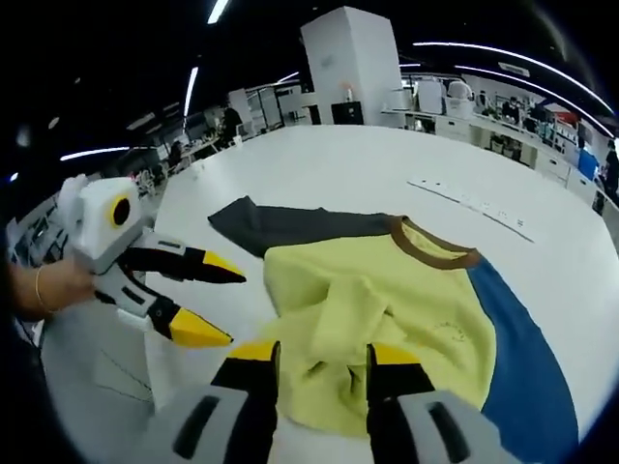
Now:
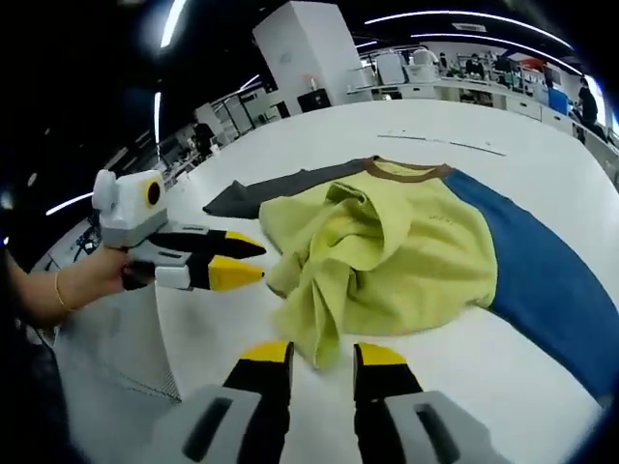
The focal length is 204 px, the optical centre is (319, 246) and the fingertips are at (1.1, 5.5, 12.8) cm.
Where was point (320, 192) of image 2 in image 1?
[336, 252]
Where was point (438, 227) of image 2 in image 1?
[448, 342]
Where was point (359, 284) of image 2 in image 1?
[352, 388]
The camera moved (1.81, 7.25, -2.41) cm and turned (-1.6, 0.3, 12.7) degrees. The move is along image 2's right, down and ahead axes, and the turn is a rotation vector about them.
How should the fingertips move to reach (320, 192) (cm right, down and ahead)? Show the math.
In image 1: (336, 252)
Lens distortion: small
Without the rotation = (336, 252) rotated by (1.6, -0.3, -12.7) degrees = (335, 243)
Disparity in y = 243 − 192 = 51 px
Pixels from centre = 243 − 246 = -3 px
Depth = (focal length × move down − pixels from centre × move ahead) ÷ disparity = (204 × 7.25 − (-3) × (-2.41)) ÷ 51 = (1479 − 7.23) ÷ 51 = 1471.77 ÷ 51 = 28.9 cm
Right of the camera ≈ 0.2 cm
Down from the camera ≈ -7.8 cm
Offset = (right, down, depth) − fingertips = (0.2, -7.8, 28.9) − (1.1, 5.5, 12.8) = (-0.9, -13.3, 16.1) cm
If I closed now, would that point be between the fingertips? no
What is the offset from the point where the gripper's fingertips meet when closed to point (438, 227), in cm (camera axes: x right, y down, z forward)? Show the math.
In image 1: (448, 342)
Lens distortion: too large to triangulate
Estimated depth ≈ 16.5 cm
Right of the camera ≈ 11.0 cm
Down from the camera ≈ -1.8 cm
Offset = (right, down, depth) − fingertips = (11.0, -1.8, 16.5) − (1.1, 5.5, 12.8) = (9.9, -7.3, 3.7) cm
If I closed now, would that point be between the fingertips? no
